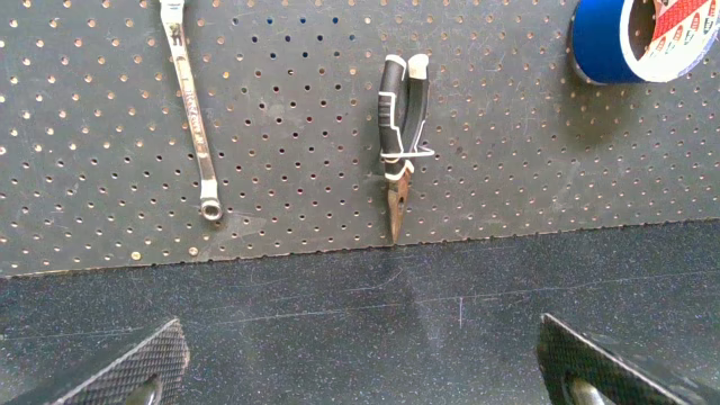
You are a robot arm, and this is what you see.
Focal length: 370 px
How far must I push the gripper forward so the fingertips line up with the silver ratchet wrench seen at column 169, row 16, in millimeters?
208

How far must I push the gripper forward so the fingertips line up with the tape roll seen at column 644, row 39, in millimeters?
303

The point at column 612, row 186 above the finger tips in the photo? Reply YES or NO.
YES.

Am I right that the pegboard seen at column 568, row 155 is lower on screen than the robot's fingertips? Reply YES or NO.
NO.

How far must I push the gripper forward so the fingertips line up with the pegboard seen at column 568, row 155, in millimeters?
286

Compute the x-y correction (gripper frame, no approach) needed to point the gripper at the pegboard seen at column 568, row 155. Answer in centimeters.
right: 19.6, then down: 4.5

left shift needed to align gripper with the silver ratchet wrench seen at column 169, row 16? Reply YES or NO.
YES.

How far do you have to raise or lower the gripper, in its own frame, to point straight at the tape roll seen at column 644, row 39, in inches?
up: 2.4

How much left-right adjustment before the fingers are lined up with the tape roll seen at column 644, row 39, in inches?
right: 9.6

